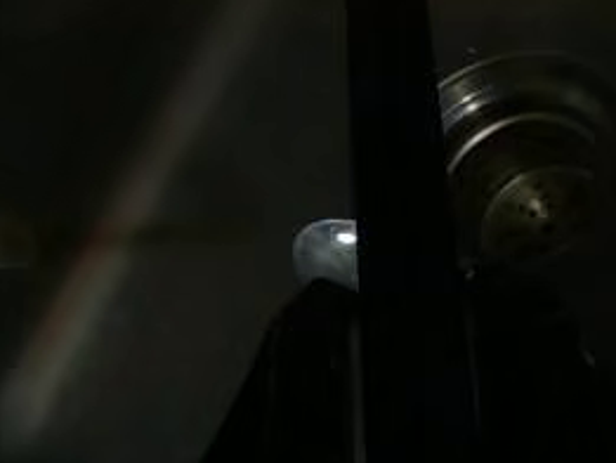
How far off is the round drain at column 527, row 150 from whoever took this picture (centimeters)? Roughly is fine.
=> 37 centimetres
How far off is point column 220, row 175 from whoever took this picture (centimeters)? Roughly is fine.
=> 42 centimetres
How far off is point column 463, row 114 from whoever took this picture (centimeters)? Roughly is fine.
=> 38 centimetres
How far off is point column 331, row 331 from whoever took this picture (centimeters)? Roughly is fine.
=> 9 centimetres
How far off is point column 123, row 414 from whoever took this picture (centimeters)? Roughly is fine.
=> 39 centimetres
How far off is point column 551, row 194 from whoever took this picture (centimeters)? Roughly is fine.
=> 36 centimetres
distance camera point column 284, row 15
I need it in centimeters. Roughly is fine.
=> 44 centimetres
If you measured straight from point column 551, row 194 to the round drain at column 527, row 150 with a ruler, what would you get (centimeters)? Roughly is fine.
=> 2 centimetres
